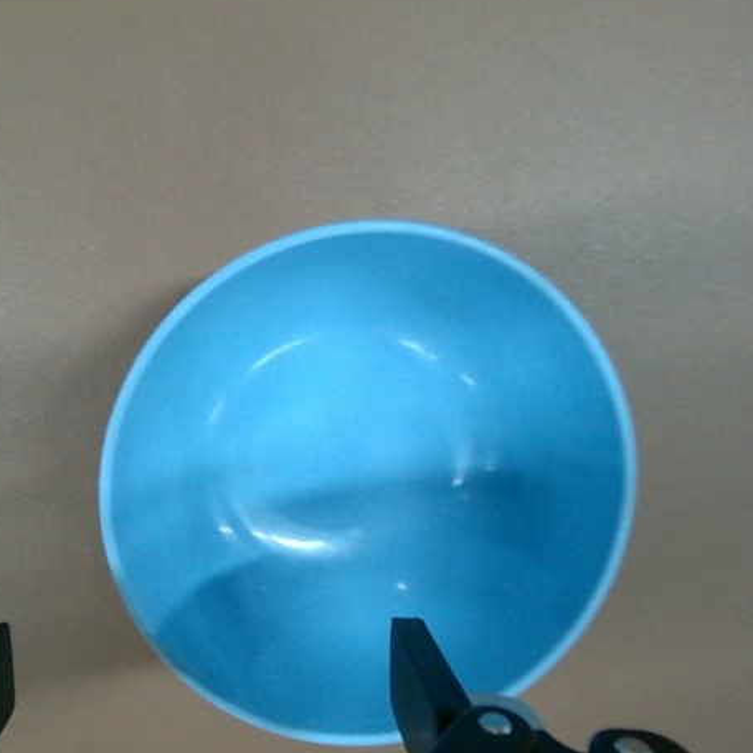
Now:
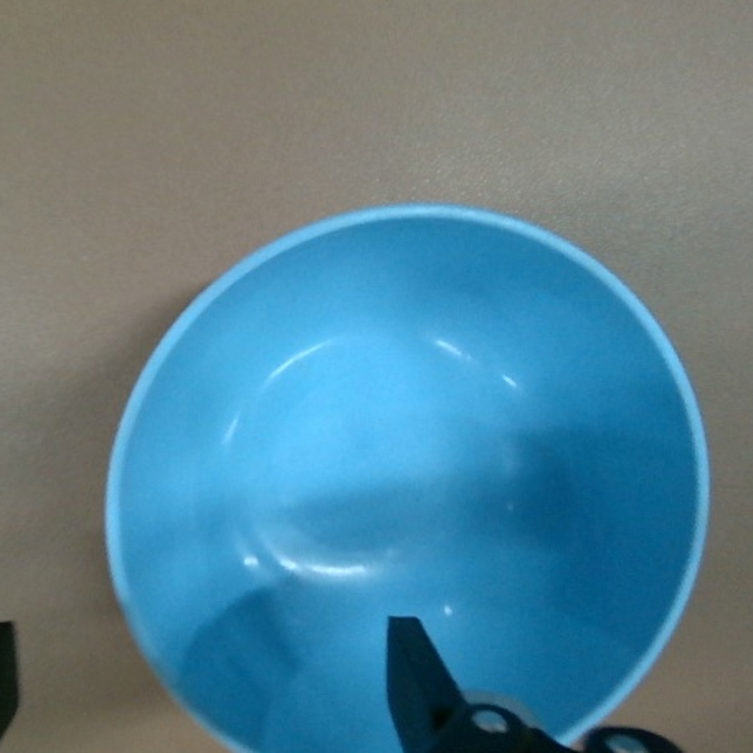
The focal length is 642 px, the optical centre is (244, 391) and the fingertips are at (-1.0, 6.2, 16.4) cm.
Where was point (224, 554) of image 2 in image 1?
[205, 526]
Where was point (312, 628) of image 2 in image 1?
[283, 596]
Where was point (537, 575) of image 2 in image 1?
[484, 558]
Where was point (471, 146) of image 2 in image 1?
[451, 165]
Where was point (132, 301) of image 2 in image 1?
[133, 290]
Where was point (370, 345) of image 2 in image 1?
[346, 343]
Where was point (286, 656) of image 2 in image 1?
[258, 620]
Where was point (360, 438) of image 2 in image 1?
[333, 427]
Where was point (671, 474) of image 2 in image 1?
[605, 480]
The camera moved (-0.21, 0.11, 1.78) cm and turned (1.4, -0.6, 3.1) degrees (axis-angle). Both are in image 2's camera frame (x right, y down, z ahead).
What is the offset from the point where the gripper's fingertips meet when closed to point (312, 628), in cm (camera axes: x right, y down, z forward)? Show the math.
In image 1: (283, 596)
Lens distortion: small
Corrected for the turn = (283, 596) rotated by (-1.4, 0.6, -3.1) degrees = (302, 611)
Disparity in y = 611 - 628 = -17 px
Pixels from centre = 611 - 391 = 220 px
Depth = (focal length · move down - pixels from centre · move ahead) / disparity = (642 · 0.11 - 220 · 1.78) / (-17) = (70.62 - 391.6) / (-17) = -320.98 / (-17) = 18.9 cm
Right of the camera = (x - centre x) · depth / focal length = (312 - 244) · 18.9 / 642 = 2.0 cm
Down from the camera = (y - centre y) · depth / focal length = (628 - 391) · 18.9 / 642 = 7.0 cm
Offset = (right, down, depth) - fingertips = (2.0, 7.0, 18.9) - (-1.0, 6.2, 16.4) = (3.0, 0.8, 2.5) cm
Is that point where the fingertips would close? no
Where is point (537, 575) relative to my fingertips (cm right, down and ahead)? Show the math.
In image 1: (484, 558)
Lens distortion: small
Corrected for the turn = (484, 558) rotated by (-1.4, 0.6, -3.1) degrees = (502, 562)
Disparity in x = 502 - 537 = -35 px
Pixels from centre = 502 - 244 = 258 px
Depth = (focal length · move right - pixels from centre · move ahead) / disparity = (642 · (-0.21) - 258 · 1.78) / (-35) = (-134.82 - 459.24) / (-35) = -594.06 / (-35) = 17.0 cm
Right of the camera = (x - centre x) · depth / focal length = (537 - 244) · 17.0 / 642 = 7.8 cm
Down from the camera = (y - centre y) · depth / focal length = (575 - 391) · 17.0 / 642 = 4.9 cm
Offset = (right, down, depth) - fingertips = (7.8, 4.9, 17.0) - (-1.0, 6.2, 16.4) = (8.8, -1.3, 0.6) cm
Is that point where the fingertips would close? no
